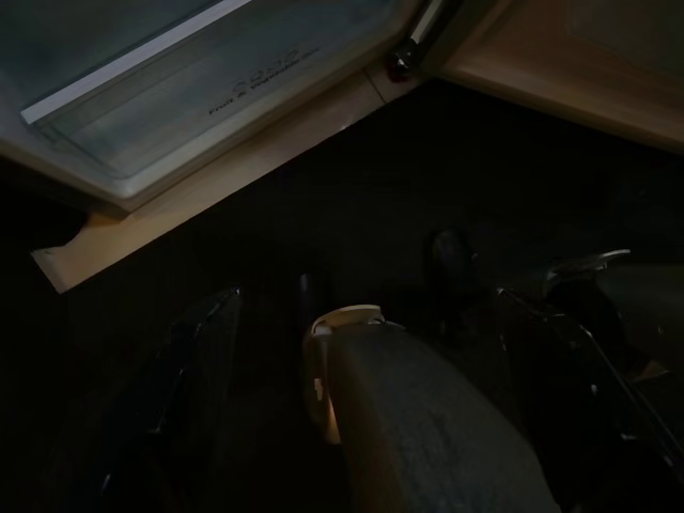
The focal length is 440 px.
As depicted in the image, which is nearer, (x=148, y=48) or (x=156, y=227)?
(x=148, y=48)

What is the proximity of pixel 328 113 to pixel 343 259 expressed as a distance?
0.732 ft

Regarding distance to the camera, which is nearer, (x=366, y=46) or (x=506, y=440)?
(x=506, y=440)

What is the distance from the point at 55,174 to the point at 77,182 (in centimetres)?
3.9

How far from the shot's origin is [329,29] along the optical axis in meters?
0.55

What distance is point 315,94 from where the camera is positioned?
2.107 feet

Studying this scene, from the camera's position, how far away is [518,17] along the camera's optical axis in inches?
20.08

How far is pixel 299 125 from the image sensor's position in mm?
662

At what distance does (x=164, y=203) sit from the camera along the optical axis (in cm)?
63.4

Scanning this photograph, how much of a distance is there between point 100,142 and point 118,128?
0.02m

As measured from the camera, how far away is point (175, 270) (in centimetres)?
63.7

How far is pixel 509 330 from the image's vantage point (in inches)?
4.00

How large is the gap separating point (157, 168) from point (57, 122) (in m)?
0.19

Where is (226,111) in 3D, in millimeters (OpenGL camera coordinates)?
(-154, 184, -555)

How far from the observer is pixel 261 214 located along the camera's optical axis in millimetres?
654

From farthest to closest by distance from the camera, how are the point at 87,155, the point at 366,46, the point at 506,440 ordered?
the point at 366,46 > the point at 87,155 > the point at 506,440

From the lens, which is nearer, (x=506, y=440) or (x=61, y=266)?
(x=506, y=440)

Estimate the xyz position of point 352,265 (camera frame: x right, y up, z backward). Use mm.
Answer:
(8, -14, -669)

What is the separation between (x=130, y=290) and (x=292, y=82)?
37.0 cm

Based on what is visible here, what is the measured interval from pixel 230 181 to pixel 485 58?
398 millimetres

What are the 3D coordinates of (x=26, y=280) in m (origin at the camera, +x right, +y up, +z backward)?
(-0.445, -0.034, -0.605)

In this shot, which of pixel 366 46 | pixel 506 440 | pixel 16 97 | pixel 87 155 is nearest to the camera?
pixel 506 440

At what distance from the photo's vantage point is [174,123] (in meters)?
0.54
